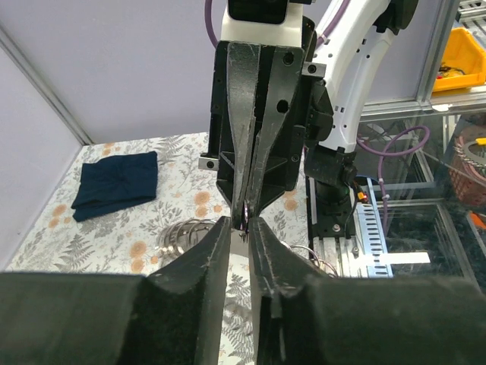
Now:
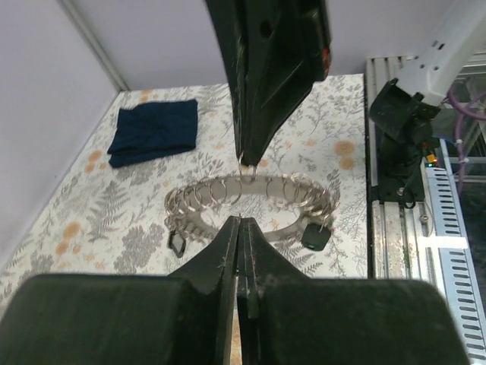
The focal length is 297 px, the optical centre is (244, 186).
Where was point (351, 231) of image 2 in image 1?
hidden
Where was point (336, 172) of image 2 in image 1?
[281, 213]
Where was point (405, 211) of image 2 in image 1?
[341, 245]
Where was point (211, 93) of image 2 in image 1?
[170, 144]
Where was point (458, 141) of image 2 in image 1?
[380, 179]
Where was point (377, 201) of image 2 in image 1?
[316, 238]
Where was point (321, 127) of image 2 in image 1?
hidden
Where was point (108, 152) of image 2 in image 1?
[73, 206]
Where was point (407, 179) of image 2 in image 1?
[340, 216]
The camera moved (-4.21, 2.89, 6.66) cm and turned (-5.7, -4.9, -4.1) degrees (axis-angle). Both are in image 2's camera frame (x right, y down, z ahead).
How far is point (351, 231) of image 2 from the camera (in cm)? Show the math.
Same point in image 1: hidden, so can't triangulate
Estimated depth ≈ 48.3 cm
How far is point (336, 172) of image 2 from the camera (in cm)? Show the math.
Same point in image 1: (281, 213)
Lens distortion: small
With the camera's turn undone = (281, 213) rotated by (5.7, 4.9, 4.1) degrees = (306, 187)
Shift in x = 306 - 336 = -30 px
Pixels from centre = 306 - 244 = 62 px
Depth = (focal length · move right - pixels from centre · move ahead) / shift = (297 · (-4.21) - 62 · 6.66) / (-30) = (-1250.37 - 412.92) / (-30) = -1663.29 / (-30) = 55.4 cm
